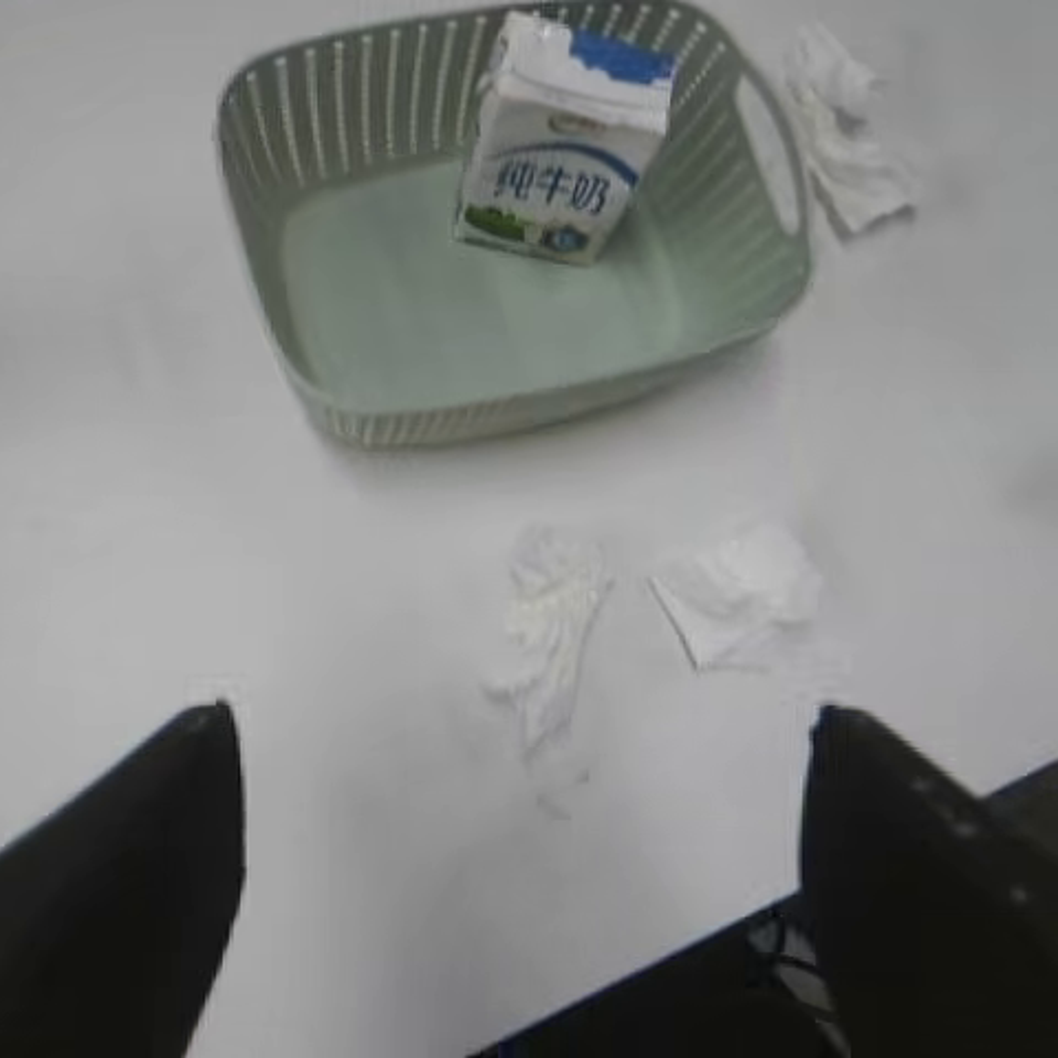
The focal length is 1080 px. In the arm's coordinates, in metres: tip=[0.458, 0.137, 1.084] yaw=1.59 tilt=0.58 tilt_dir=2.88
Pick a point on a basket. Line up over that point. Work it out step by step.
Basket: pixel (417, 336)
Where the gripper would land: (367, 737)
Gap right in the image ≈ 0.016 m
Gap up in the image ≈ 0.169 m
Image right, in the arm's axes = (cos(yaw), sin(yaw)) = (cos(1.59), sin(1.59)) = (-0.019, 1.000)
Image up, in the arm's axes = (-sin(yaw), cos(yaw)) = (-1.000, -0.019)
Move = gap right × image right + gap up × image up = 0.016 × (-0.019, 1.000) + 0.169 × (-1.000, -0.019) = (-0.169, 0.013) m
Target = tip + move = (0.458, 0.137) + (-0.169, 0.013) = (0.289, 0.150) m
Distance to move = √((-0.169)² + 0.013²) = 0.169 m
Lined up to begin with (within 0.02 m)? 0.169 ≥ 0.02, so no
